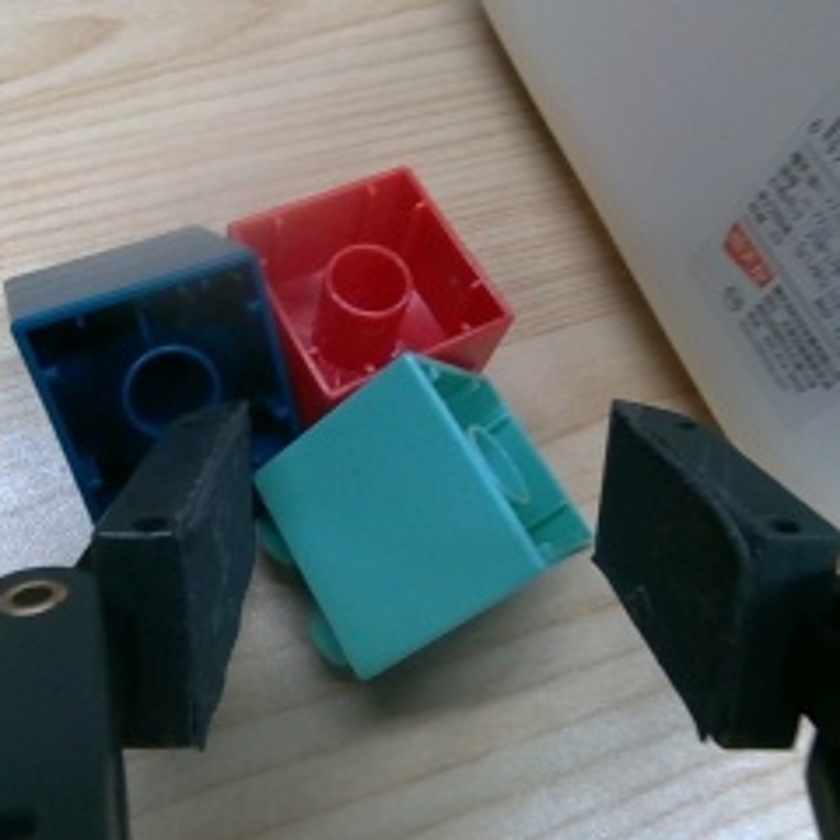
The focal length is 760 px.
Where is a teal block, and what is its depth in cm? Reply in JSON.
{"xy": [407, 509], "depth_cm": 9.2}
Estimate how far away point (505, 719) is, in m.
0.109
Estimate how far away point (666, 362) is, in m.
0.139
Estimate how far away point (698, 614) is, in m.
0.074
